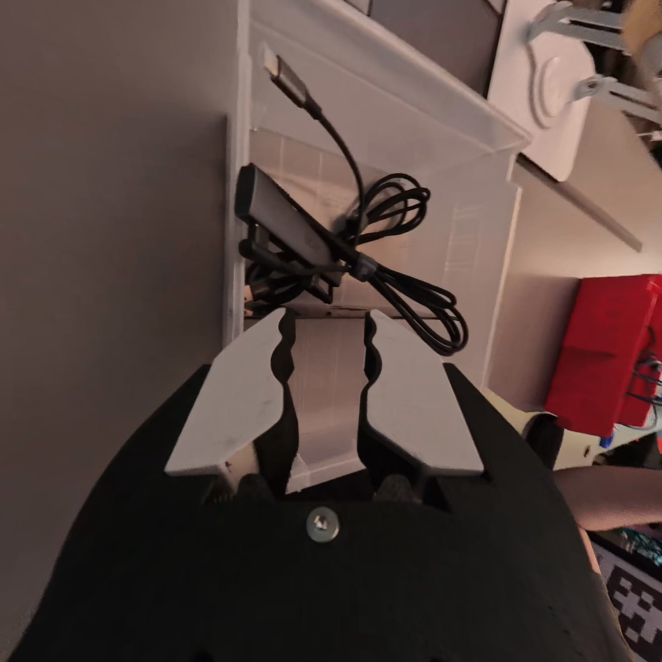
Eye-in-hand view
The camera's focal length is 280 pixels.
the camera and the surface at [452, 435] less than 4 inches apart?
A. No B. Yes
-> B.
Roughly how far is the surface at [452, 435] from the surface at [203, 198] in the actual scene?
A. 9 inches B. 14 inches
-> A.
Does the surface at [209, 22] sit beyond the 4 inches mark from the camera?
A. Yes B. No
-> A.
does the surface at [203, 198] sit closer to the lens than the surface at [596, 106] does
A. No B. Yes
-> B.
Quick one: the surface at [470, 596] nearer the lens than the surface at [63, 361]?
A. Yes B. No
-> A.
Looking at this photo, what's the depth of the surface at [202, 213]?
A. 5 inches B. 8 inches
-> B.
